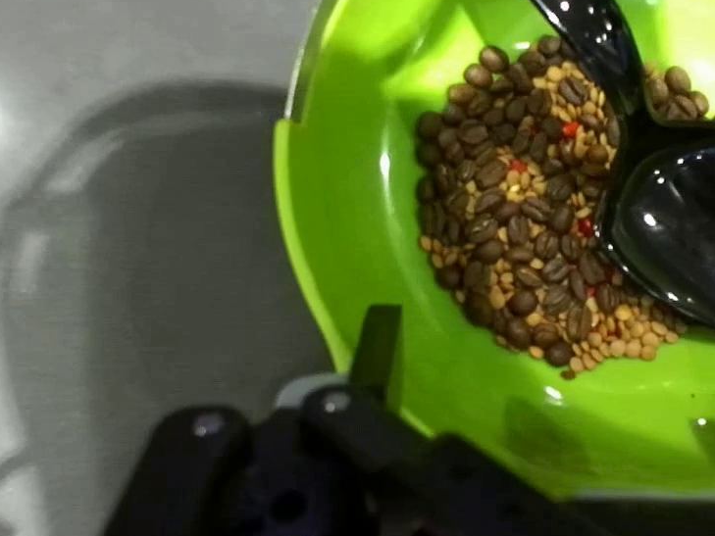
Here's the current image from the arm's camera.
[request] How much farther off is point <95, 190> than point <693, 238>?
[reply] 1.9 inches
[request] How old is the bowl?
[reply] The photo can't show how old the bowl is.
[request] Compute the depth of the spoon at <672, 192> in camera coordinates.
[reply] 8.6 inches
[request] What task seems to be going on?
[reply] The robot seems to be scooping or stirring a mix of beans and small grains.
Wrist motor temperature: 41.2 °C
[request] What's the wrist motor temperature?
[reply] The wrist motor temperature is 41.2 °C.
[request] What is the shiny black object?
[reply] A spoon or scoop
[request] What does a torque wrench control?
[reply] How tightly a fastener is turned
